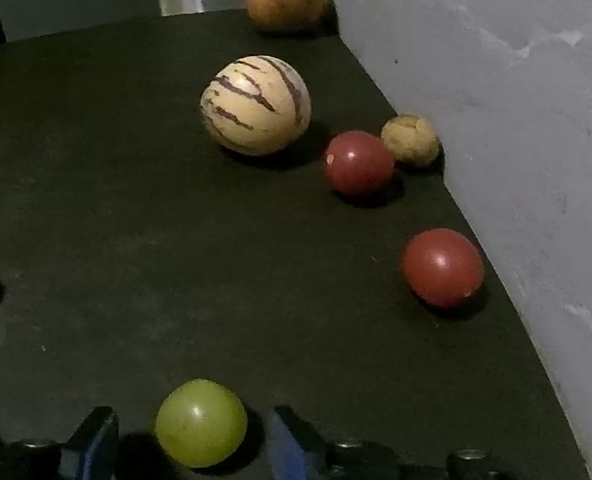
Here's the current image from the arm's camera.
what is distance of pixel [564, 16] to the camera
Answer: Looks like 16.1 centimeters.
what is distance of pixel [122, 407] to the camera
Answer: Looks like 17.5 centimeters.
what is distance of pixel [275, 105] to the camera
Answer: Looks like 25.6 centimeters.
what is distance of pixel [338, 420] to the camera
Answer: Looks like 17.5 centimeters.
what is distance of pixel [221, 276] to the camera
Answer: Looks like 22.3 centimeters.
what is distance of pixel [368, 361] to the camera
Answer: Looks like 19.3 centimeters.
